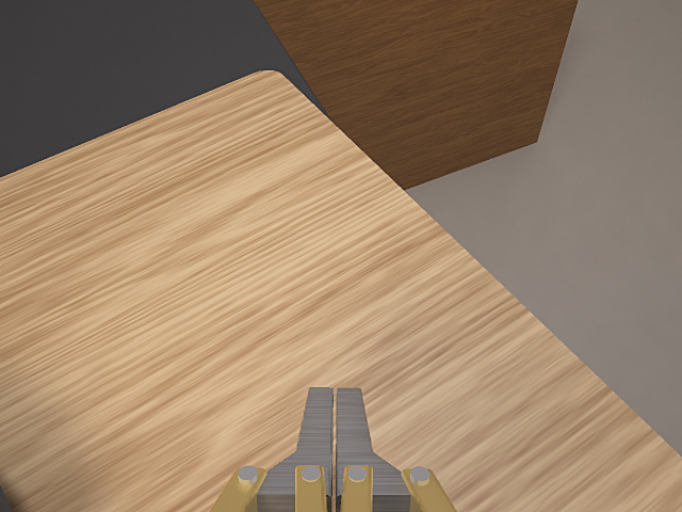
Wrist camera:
* **pixel 426,62 observed depth:** 109.4 cm
* **depth at pixel 667,1:** 188.1 cm
* **Euclidean distance pixel 153,177 to pixel 644,165:** 146.8 cm
